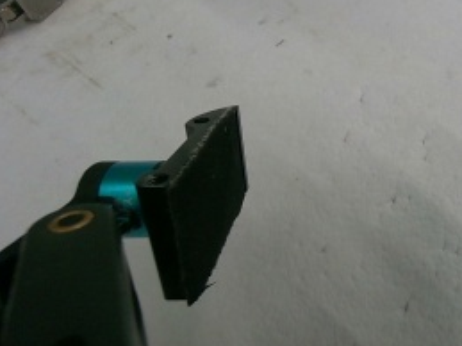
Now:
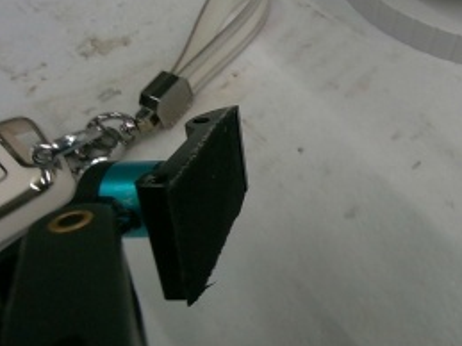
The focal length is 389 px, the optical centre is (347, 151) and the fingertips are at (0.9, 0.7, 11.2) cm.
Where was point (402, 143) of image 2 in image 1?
[269, 27]
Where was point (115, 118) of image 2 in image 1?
out of view
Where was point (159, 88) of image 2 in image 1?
out of view
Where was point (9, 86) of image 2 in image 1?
out of view
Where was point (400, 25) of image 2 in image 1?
out of view
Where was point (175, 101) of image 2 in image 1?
out of view
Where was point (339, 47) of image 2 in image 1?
out of view
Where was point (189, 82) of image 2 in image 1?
out of view
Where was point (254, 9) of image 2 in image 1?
out of view
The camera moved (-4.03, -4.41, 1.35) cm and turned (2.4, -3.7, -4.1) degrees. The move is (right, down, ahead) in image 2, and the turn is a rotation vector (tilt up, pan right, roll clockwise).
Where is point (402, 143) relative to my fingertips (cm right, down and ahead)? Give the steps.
In image 1: (269, 27)
Lens distortion: small
Without the rotation = (269, 27) rotated by (-2.4, 3.7, 4.1) degrees = (304, 42)
Disparity in y = 42 - 143 = -101 px
Pixels from centre = 42 - 151 = -109 px
Depth = (focal length · move down - pixels from centre · move ahead) / disparity = (389 · (-4.41) - (-109) · 1.35) / (-101) = (-1715.49 - (-147.15)) / (-101) = -1568.34 / (-101) = 15.5 cm
Right of the camera = (x - centre x) · depth / focal length = (402 - 347) · 15.5 / 389 = 2.2 cm
Down from the camera = (y - centre y) · depth / focal length = (143 - 151) · 15.5 / 389 = -0.3 cm
Offset = (right, down, depth) - fingertips = (2.2, -0.3, 15.5) - (0.9, 0.7, 11.2) = (1.3, -1.0, 4.3) cm
Would closing now pinch that exact spot? no
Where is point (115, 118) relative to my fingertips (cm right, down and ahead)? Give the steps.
In image 1: out of view, so can't triangulate
Depth by eye ≈ 14.0 cm
Right of the camera = (x - centre x) · depth / focal length = (115 - 347) · 14.0 / 389 = -8.3 cm
Down from the camera = (y - centre y) · depth / focal length = (118 - 151) · 14.0 / 389 = -1.2 cm
Offset = (right, down, depth) - fingertips = (-8.3, -1.2, 14.0) - (0.9, 0.7, 11.2) = (-9.2, -1.9, 2.8) cm
Would closing now pinch that exact spot? no
